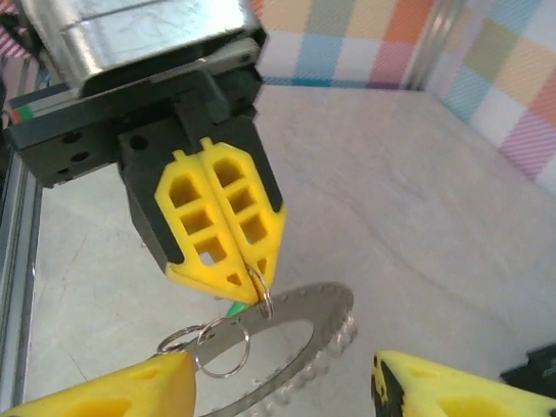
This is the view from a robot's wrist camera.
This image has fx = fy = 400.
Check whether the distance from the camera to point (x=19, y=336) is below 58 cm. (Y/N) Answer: Y
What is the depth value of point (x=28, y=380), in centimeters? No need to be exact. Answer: 28 cm
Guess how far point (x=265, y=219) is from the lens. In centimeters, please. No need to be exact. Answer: 15 cm
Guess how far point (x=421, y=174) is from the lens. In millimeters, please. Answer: 600 mm
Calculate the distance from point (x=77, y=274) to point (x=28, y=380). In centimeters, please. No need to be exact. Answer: 10 cm
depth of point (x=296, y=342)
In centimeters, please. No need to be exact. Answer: 35 cm
